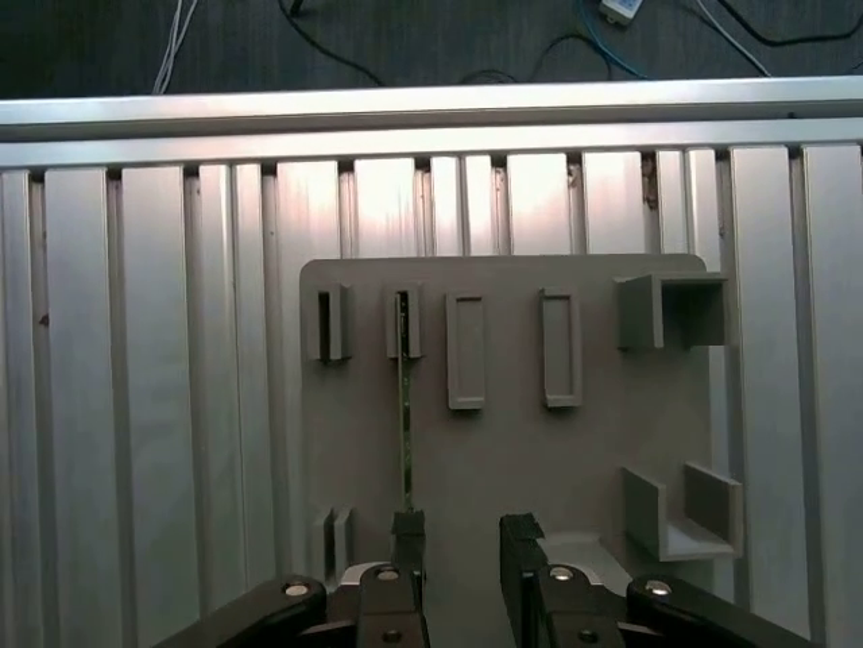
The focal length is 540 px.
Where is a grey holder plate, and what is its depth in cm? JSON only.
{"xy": [534, 415], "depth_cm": 26.8}
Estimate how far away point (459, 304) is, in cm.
26.0
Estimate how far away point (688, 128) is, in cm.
28.0
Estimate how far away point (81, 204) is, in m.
0.272
